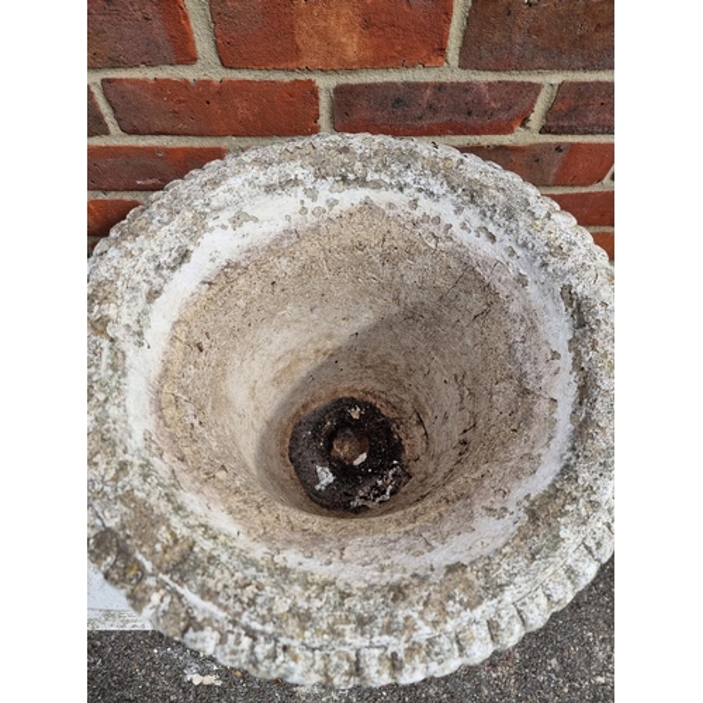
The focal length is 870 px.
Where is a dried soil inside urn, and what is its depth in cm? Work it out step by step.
Pixel: (347, 456)
Opposite edges: (300, 419), (397, 491)
Span in the image = √((397 - 300)² + (491 - 419)²) = 121 px
True span ≈ 13.3 cm
Distance from the camera = focal length · true span / span in the image = 870 · 13.3 / 121 = 95.6 cm
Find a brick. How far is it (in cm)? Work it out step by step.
Pixel: (215, 107)
Opposite edges: (111, 104), (317, 110)
Span in the image = √((317 - 111)² + (110 - 104)²) = 206 px
True span ≈ 20.3 cm
Distance from the camera = focal length · true span / span in the image = 870 · 20.3 / 206 = 85.7 cm
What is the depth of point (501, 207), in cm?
71.9
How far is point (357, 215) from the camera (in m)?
0.74
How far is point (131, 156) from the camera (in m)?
0.92
